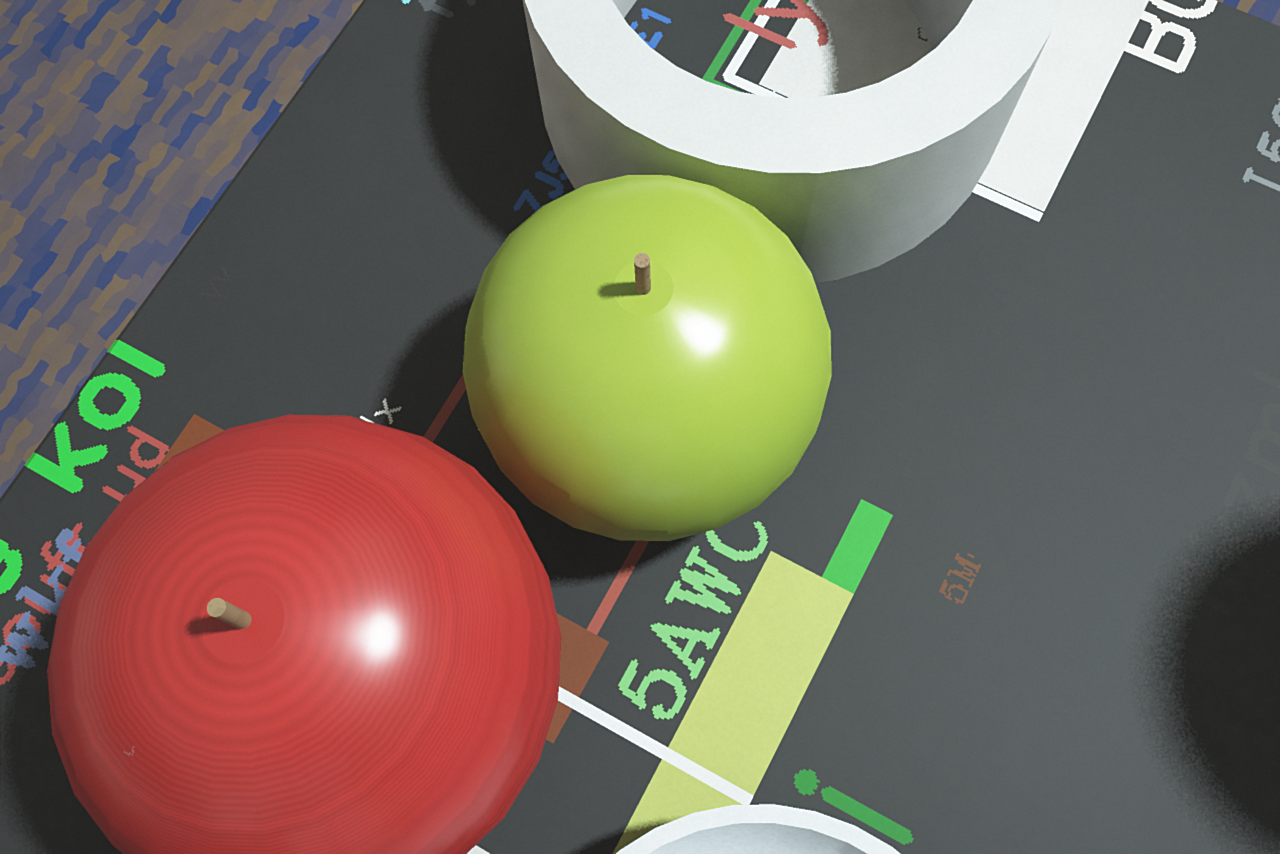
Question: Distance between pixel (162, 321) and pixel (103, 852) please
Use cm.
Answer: 11.0

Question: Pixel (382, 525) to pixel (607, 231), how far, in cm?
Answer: 6.2

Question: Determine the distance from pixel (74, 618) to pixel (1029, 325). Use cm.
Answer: 19.3

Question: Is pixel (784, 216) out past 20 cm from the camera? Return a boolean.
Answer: true

